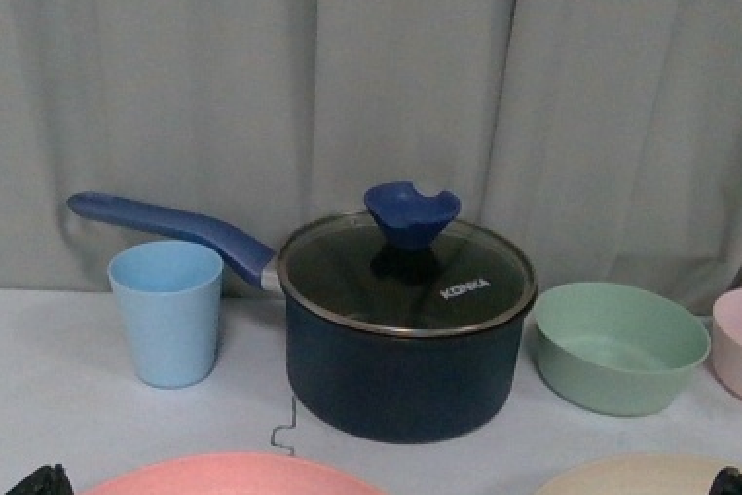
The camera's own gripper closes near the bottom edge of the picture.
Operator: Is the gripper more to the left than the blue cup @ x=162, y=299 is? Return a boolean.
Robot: false
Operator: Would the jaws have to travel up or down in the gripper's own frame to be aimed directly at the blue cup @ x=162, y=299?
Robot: down
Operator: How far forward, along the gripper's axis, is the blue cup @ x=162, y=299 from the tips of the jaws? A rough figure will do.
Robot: about 36 cm
